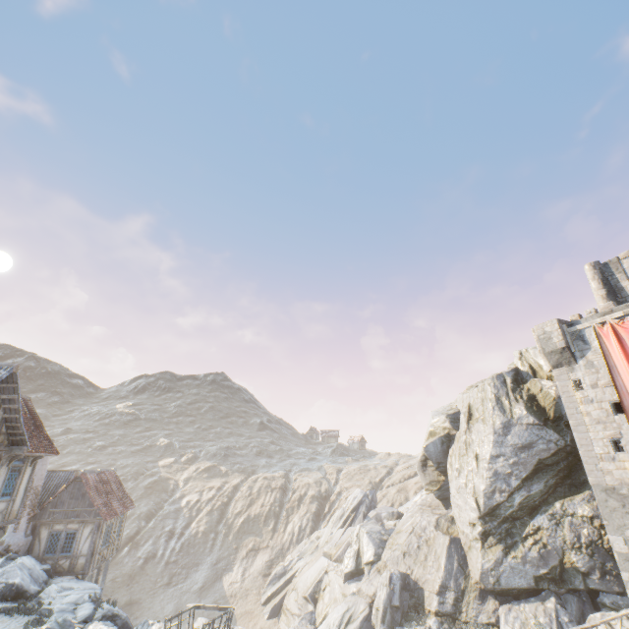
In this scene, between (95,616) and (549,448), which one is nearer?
(95,616)

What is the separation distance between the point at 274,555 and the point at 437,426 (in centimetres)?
2964

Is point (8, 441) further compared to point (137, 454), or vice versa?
point (137, 454)

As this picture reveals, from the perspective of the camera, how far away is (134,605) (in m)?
34.7

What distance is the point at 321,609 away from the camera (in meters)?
29.5

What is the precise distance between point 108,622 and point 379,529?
88.2 ft

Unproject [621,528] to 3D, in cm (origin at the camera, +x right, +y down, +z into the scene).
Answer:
(1556, 1083, 1593)

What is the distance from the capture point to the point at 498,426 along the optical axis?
902 inches

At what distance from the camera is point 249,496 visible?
5566 centimetres

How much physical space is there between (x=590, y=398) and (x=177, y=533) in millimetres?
52824

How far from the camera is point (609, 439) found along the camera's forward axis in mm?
16984

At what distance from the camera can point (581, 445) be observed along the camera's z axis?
18.0 meters

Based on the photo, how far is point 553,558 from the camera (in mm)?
18750

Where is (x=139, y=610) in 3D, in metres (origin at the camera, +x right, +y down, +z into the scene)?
(-19.02, 32.12, 34.09)

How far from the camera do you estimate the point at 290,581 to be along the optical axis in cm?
3650

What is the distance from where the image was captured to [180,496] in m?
55.2

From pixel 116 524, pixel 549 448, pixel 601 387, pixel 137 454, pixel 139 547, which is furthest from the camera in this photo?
pixel 137 454

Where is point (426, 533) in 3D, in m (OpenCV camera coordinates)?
(10.08, 19.75, 28.41)

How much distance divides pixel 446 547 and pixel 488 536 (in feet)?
17.3

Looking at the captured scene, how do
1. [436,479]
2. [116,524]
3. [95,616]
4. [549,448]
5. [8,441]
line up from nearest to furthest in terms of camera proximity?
1. [8,441]
2. [95,616]
3. [549,448]
4. [116,524]
5. [436,479]

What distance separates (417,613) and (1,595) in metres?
25.8

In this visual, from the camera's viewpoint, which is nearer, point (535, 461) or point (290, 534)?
point (535, 461)

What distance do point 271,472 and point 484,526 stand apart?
53.9 metres
